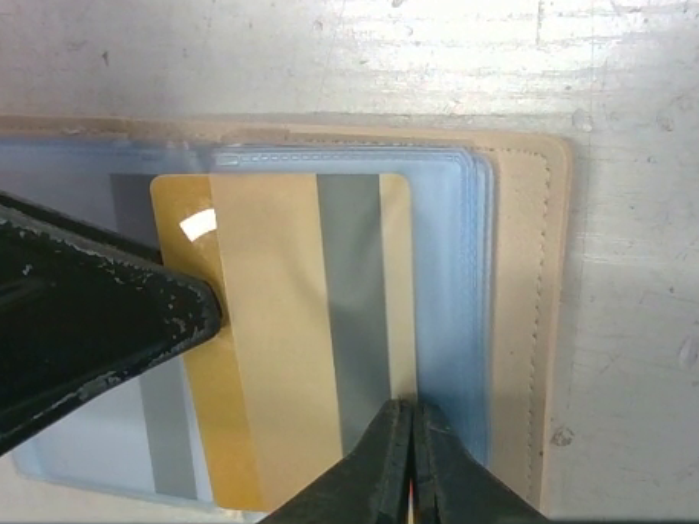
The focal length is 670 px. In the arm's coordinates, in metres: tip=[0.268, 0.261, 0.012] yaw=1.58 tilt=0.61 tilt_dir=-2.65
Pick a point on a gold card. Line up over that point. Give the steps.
Gold card: pixel (269, 306)
Going straight down, the gripper lands at: (419, 403)
Gap right in the picture ≈ -0.031 m
Gap up in the picture ≈ 0.024 m
Picture right, in the arm's axes = (cos(yaw), sin(yaw)) = (cos(1.58), sin(1.58)) = (-0.009, 1.000)
Picture up, in the arm's axes = (-sin(yaw), cos(yaw)) = (-1.000, -0.009)
Move = gap right × picture right + gap up × picture up = -0.031 × (-0.009, 1.000) + 0.024 × (-1.000, -0.009) = (-0.024, -0.031) m
Goal = tip + move = (0.268, 0.261) + (-0.024, -0.031) = (0.244, 0.230) m
Length of the move = √((-0.024)² + (-0.031)²) = 0.039 m
Lined up already (within 0.02 m)? 0.039 ≥ 0.02, so no
